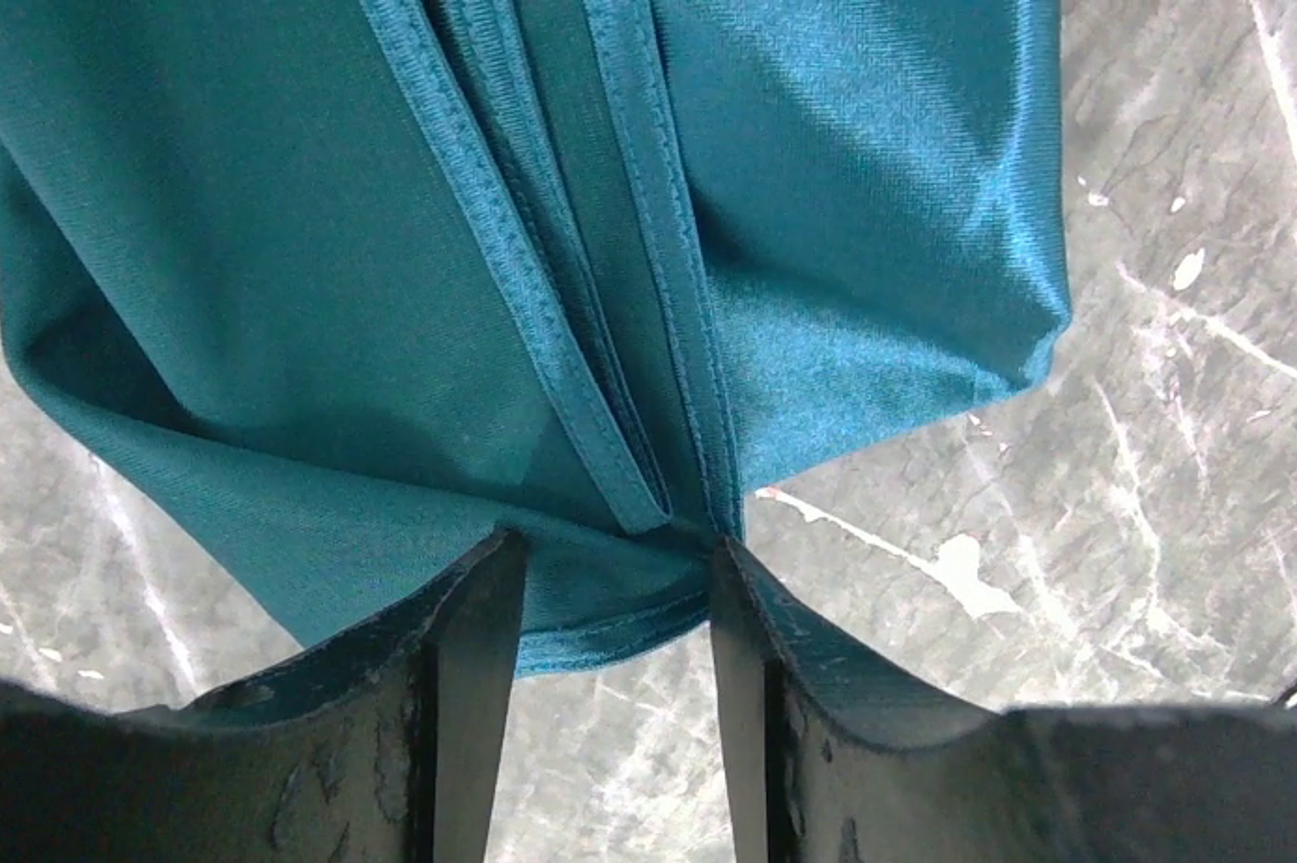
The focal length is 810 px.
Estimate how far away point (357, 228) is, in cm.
13.2
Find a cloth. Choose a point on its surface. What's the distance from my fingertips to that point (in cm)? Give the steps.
Where the fingertips would meet: at (613, 548), depth ~ 14.9 cm
Cloth: at (470, 266), depth ~ 13.5 cm
Forward = object depth - fingertip depth = 13.5 - 14.9 = -1.4 cm
Right of the fingertips ~ -2.3 cm
Down from the fingertips ~ -4.9 cm
Distance = sqrt(forward**2 + right**2 + down**2) = sqrt((-1.4)**2 + (-2.3)**2 + (-4.9)**2) = 5.6 cm
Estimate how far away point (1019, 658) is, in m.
0.215
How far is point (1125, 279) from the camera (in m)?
0.165
